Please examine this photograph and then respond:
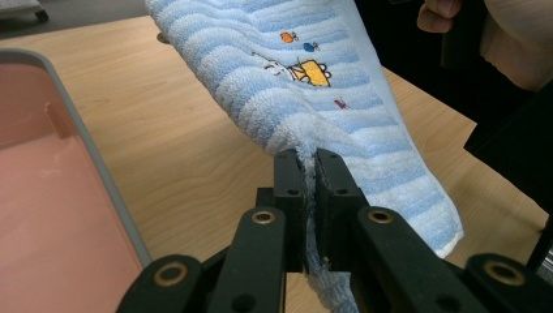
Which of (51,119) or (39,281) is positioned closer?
(39,281)

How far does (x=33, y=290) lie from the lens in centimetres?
19.3

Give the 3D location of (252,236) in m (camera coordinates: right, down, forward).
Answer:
(-0.005, 0.018, 0.063)

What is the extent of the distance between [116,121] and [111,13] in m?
1.729

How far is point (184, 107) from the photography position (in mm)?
337

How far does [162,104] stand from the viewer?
335 mm

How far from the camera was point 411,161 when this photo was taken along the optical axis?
0.531 feet

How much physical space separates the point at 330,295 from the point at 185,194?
0.632 feet

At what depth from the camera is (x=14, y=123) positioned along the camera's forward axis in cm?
25.4

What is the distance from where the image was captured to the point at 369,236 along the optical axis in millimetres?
63

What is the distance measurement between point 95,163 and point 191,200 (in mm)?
102

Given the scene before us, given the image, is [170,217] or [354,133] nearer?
[354,133]

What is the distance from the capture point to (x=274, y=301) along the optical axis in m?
0.047

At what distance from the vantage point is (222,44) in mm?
142

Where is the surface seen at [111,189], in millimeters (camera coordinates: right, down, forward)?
(-90, 18, 154)

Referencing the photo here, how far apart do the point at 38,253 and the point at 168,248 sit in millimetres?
92

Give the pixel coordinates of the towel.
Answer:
(339, 124)

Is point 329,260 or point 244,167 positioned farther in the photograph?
point 244,167
